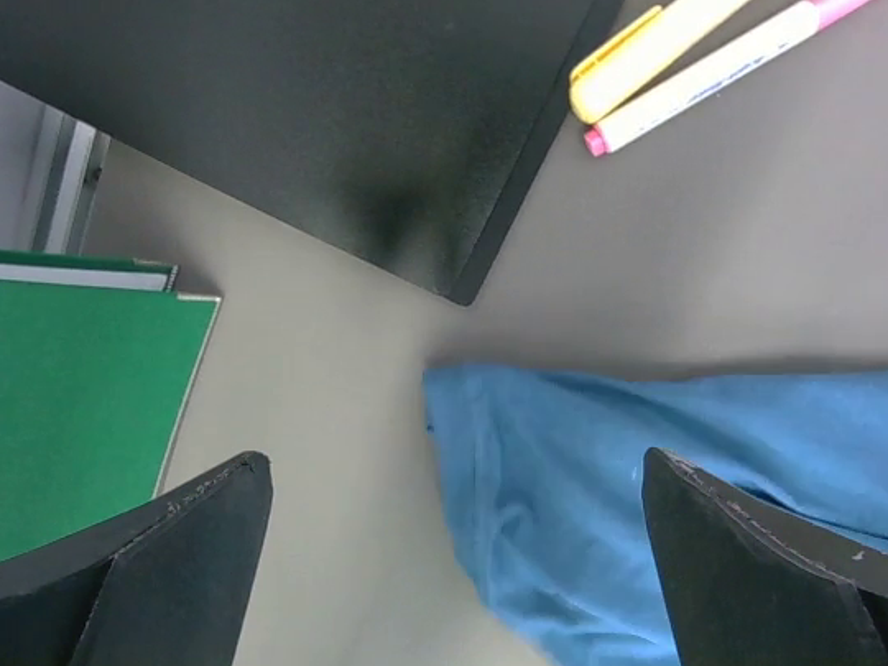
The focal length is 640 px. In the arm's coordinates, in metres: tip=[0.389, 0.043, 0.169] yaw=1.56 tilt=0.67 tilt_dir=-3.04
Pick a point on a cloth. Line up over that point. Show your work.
Cloth: pixel (859, 451)
Where the gripper would land: (485, 361)
Error right in the image ≈ 0.153 m
Error up in the image ≈ -0.032 m
Image right, in the arm's axes = (cos(yaw), sin(yaw)) = (cos(1.56), sin(1.56)) = (0.011, 1.000)
Image up, in the arm's axes = (-sin(yaw), cos(yaw)) = (-1.000, 0.011)
Move = error right × image right + error up × image up = 0.153 × (0.011, 1.000) + (-0.032) × (-1.000, 0.011) = (0.034, 0.153) m
Goal = tip + move = (0.389, 0.043) + (0.034, 0.153) = (0.423, 0.196) m
Length of the move = √(0.034² + 0.153²) = 0.157 m
Already lined up (within 0.02 m)? 0.157 ≥ 0.02, so no
